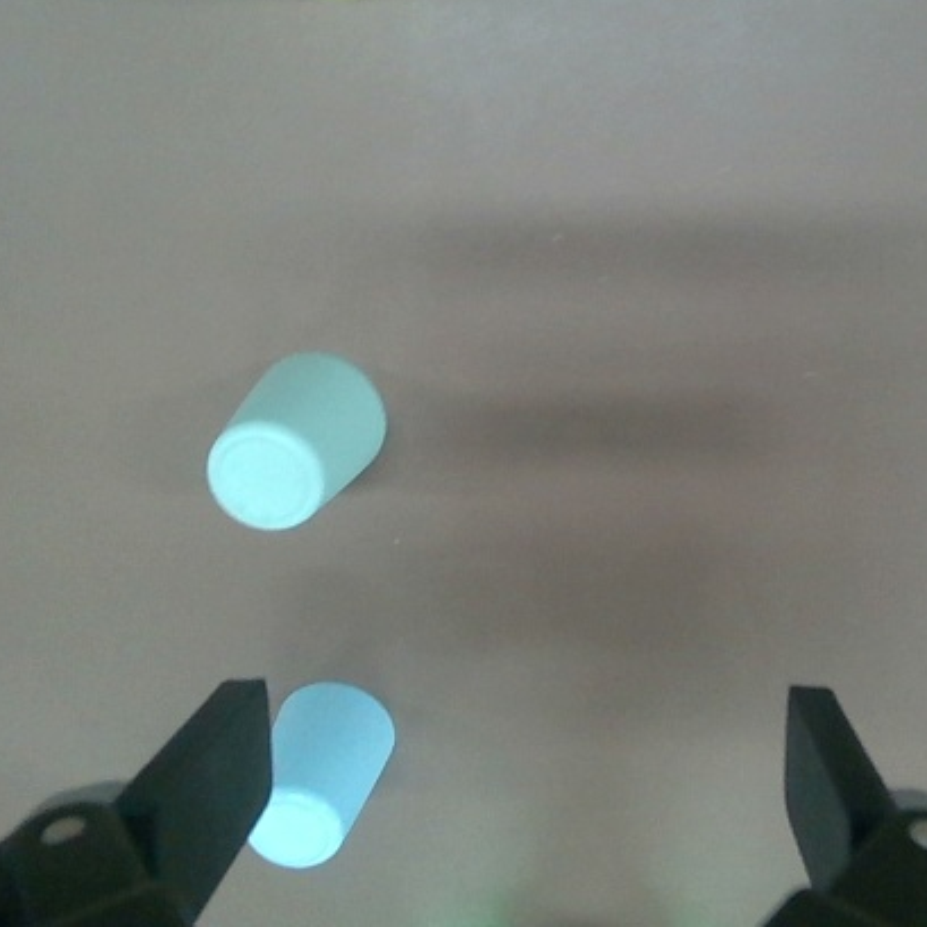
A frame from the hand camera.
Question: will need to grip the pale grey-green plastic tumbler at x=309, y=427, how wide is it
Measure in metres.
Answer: The pale grey-green plastic tumbler at x=309, y=427: about 0.064 m.

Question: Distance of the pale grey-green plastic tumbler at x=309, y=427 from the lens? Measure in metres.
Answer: Roughly 0.418 m from the viewpoint.

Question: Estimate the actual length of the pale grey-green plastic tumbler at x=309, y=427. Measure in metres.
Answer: Maybe 0.100 m.

